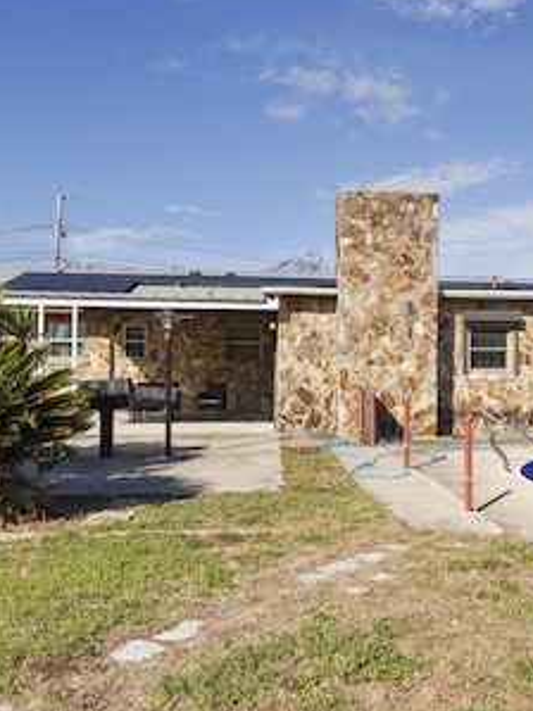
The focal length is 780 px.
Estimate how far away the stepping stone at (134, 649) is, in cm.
406.4
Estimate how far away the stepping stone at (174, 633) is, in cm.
432.8
